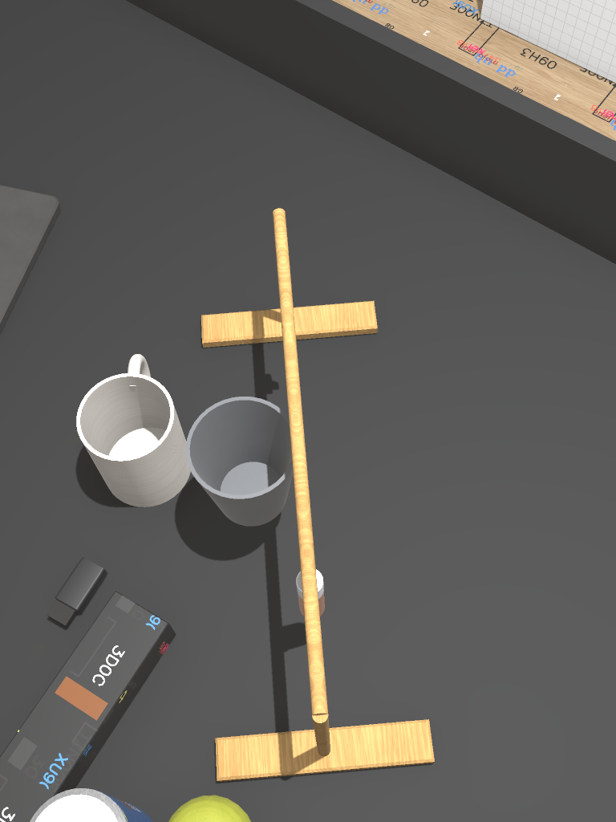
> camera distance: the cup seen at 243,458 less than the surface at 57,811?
No
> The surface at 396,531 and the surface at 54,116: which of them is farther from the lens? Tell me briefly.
The surface at 54,116.
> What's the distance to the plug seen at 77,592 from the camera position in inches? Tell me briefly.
29.9 inches or so.
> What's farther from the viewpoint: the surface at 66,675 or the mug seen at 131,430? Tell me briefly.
Probably the mug seen at 131,430.
